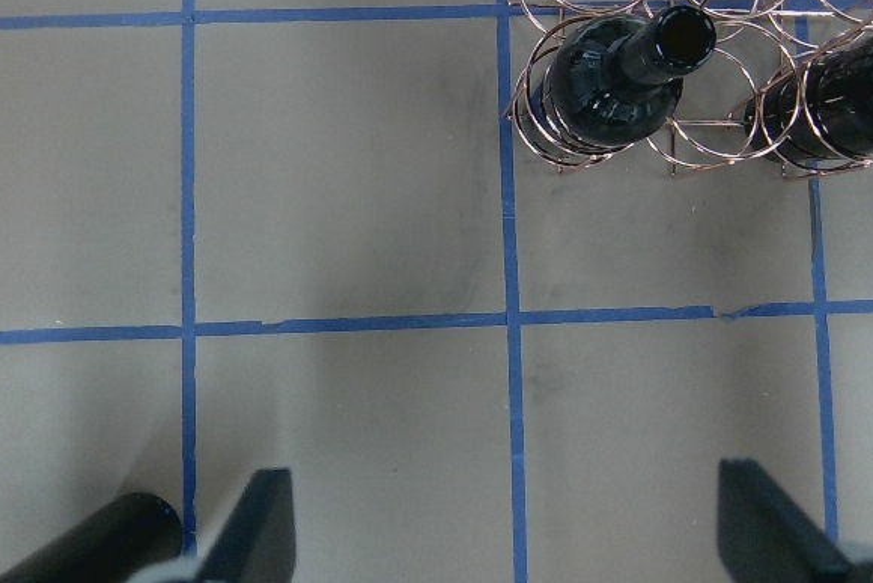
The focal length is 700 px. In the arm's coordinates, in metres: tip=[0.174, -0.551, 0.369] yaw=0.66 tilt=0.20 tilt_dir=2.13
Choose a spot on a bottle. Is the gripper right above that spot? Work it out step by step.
Bottle: pixel (614, 79)
Where the gripper would land: (457, 351)
Offset right in the picture ~ 0.077 m
Offset up in the picture ~ 0.148 m
Picture right, in the arm's axes = (cos(yaw), sin(yaw)) = (cos(0.66), sin(0.66)) = (0.790, 0.613)
Picture up, in the arm's axes = (-sin(yaw), cos(yaw)) = (-0.613, 0.790)
Move = offset right * picture right + offset up * picture up = 0.077 * (0.790, 0.613) + 0.148 * (-0.613, 0.790) = (-0.030, 0.164) m
New position = tip + move = (0.174, -0.551) + (-0.030, 0.164) = (0.144, -0.387) m
Length of the move = sqrt((-0.030)**2 + 0.164**2) = 0.167 m
Lined up (within 0.02 m)? 0.167 >= 0.02, so no
